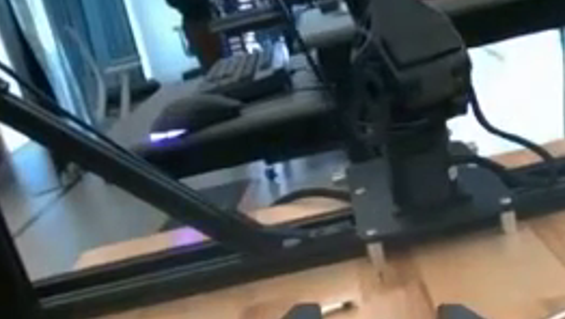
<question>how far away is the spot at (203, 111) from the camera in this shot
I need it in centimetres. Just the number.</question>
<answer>92.2</answer>
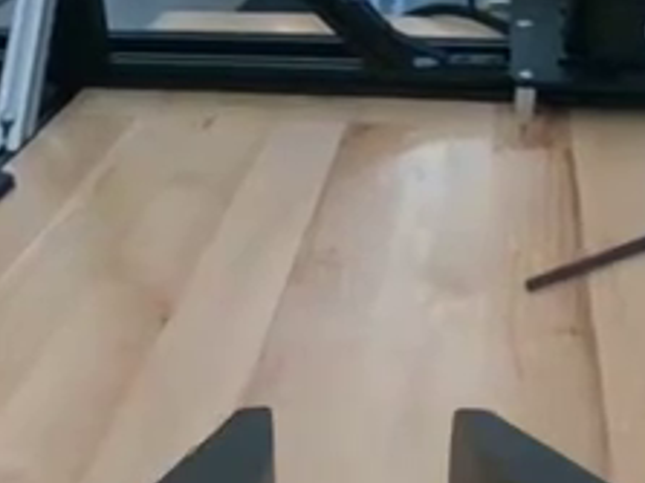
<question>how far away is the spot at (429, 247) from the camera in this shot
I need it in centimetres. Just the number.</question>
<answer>46.9</answer>
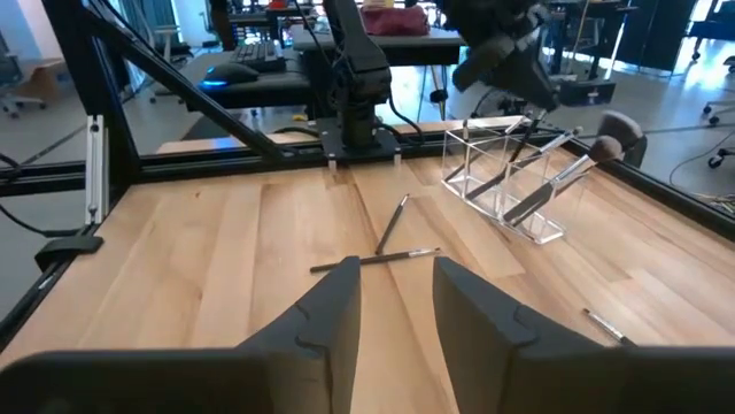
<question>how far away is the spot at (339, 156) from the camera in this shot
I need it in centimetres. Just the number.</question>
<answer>58.7</answer>
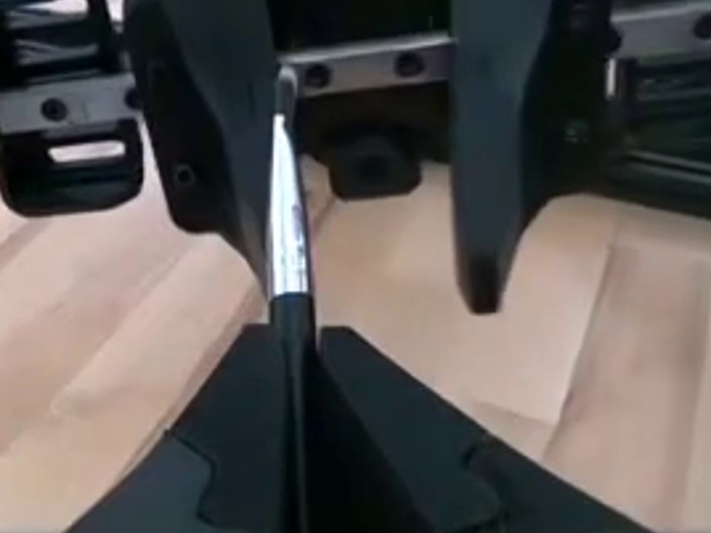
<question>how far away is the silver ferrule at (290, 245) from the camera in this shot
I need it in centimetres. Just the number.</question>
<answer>11.1</answer>
